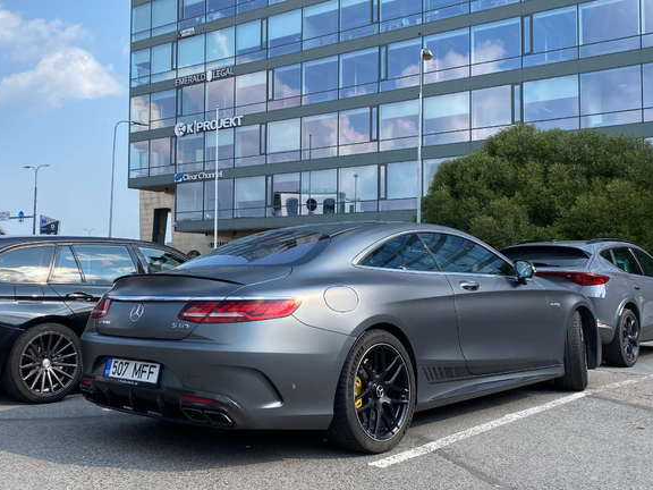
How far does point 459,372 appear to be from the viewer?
16.1 feet

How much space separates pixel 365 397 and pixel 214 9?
4069 centimetres

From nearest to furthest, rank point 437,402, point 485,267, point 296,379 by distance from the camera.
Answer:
1. point 296,379
2. point 437,402
3. point 485,267

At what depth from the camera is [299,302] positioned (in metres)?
3.95

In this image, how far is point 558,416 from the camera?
537 cm

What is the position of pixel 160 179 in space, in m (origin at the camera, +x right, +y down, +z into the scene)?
(-10.19, -4.00, 44.08)

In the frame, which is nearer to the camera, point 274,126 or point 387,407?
point 387,407

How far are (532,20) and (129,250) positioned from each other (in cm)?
2762

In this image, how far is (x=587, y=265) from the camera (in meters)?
8.06

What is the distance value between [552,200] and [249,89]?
22804mm

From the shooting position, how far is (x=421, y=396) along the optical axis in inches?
180

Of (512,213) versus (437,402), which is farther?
(512,213)

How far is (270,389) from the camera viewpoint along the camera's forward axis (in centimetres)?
383

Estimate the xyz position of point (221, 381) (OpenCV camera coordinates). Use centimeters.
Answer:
(-55, 72, 377)

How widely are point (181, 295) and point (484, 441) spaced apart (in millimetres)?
2119

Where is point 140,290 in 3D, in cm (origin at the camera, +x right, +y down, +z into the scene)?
(-113, 28, 433)

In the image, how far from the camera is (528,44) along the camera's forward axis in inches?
1214

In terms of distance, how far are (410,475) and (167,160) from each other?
4174cm

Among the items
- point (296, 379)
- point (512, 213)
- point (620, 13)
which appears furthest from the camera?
point (620, 13)

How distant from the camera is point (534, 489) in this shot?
11.9 ft

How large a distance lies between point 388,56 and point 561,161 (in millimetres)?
14480

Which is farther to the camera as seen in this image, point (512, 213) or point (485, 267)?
point (512, 213)

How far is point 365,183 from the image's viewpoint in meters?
35.1
